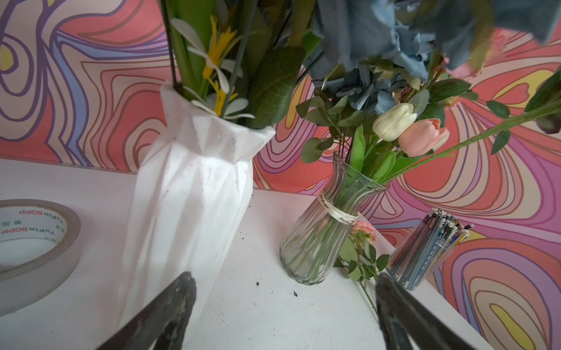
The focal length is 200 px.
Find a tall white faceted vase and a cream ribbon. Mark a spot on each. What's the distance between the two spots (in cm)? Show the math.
Tall white faceted vase: pixel (193, 190), depth ≈ 11.3 cm
Cream ribbon: pixel (339, 215), depth ≈ 30.6 cm
Difference in the image plane ≈ 15.1 cm
Depth difference = 30.6 - 11.3 = 19.3 cm
Total distance = √(difference in the image plane² + depth difference²) = √(15.1² + 19.3²) = 24.5 cm
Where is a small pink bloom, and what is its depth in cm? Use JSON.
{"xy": [423, 136], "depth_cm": 21.3}
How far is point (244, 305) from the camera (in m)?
0.275
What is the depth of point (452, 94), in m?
0.224
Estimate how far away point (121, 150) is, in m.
0.384
